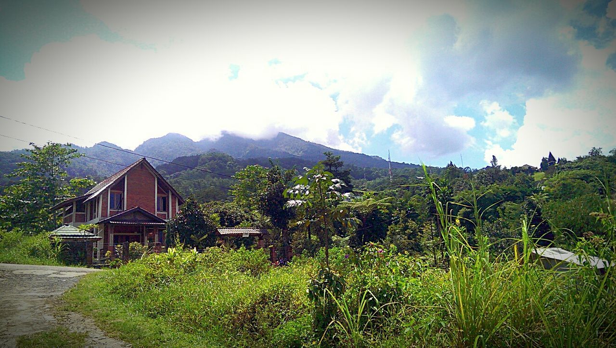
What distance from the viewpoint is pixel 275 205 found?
14320 mm

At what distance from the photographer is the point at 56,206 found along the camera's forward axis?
82.6 feet

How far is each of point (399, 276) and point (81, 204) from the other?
28393mm

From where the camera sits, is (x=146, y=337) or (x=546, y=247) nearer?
(x=546, y=247)

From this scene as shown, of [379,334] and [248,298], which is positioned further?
[248,298]

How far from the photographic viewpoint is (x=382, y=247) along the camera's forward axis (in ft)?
16.3

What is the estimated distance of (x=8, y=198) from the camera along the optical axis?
23062mm

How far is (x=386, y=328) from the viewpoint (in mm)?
3447

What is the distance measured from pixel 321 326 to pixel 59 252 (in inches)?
657

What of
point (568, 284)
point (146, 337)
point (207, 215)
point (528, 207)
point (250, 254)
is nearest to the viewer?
point (568, 284)

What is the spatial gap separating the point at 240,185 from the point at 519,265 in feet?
92.2

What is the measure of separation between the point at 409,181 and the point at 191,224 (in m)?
10.1

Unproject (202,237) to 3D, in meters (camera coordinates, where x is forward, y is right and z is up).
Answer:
(15.27, -4.77, -2.87)

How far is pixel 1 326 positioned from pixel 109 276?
4490 millimetres

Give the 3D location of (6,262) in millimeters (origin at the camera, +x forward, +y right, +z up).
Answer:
(13695, -12280, -3611)

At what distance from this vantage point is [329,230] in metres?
9.87

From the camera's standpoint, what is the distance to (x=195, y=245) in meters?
15.4

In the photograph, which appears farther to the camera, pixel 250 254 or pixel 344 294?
pixel 250 254

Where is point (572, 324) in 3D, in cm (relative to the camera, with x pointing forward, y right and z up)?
(234, 184, -105)

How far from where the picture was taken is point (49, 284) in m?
9.02

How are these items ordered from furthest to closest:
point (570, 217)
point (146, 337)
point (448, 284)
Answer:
point (570, 217), point (146, 337), point (448, 284)

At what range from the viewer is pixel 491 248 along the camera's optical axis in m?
5.02

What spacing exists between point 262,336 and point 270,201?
983 cm
